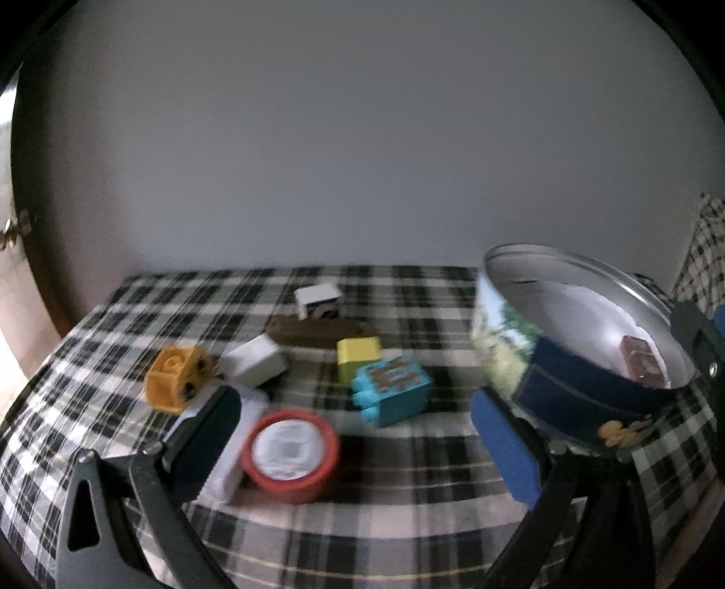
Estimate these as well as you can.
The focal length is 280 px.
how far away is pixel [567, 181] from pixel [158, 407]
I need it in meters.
Somewhere around 0.546 meters.
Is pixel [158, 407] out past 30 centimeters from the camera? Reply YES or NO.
NO
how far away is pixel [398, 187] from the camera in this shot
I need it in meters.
It's 0.330 meters away.
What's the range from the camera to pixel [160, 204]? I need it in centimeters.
Looks like 34.3 centimeters.
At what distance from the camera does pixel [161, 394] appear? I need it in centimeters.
Around 15.9 centimeters.
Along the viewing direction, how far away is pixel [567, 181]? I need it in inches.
11.4 inches.
